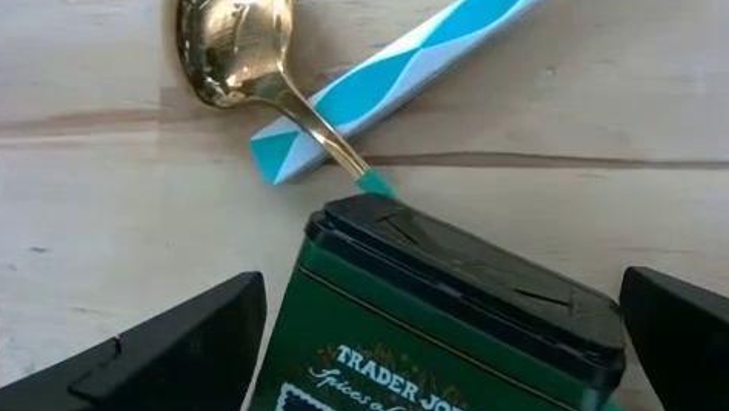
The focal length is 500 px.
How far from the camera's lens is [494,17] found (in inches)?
4.17

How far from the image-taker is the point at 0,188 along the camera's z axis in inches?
6.96

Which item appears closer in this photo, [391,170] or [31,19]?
[391,170]

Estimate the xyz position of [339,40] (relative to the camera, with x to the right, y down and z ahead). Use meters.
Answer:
(-0.006, -0.043, 0.132)

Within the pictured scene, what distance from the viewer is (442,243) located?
0.316 ft

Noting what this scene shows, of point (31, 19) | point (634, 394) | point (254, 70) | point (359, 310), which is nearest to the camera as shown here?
point (359, 310)

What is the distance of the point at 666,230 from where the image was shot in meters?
0.10

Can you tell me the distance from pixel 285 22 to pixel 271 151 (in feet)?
0.11

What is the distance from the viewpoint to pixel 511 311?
0.08 meters

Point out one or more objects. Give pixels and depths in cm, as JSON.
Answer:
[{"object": "green spice tin", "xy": [434, 362], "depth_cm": 7.9}, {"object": "gold-bowled spoon", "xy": [234, 23], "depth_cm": 13.1}]

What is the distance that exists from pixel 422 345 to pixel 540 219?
0.164 ft

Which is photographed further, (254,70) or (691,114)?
(254,70)

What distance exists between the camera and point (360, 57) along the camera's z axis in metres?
0.13

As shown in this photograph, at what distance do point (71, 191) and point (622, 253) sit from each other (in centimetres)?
16.1

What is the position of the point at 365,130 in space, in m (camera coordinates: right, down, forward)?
(0.000, -0.018, 0.124)

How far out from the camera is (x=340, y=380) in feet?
0.28

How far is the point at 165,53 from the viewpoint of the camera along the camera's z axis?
0.501 feet
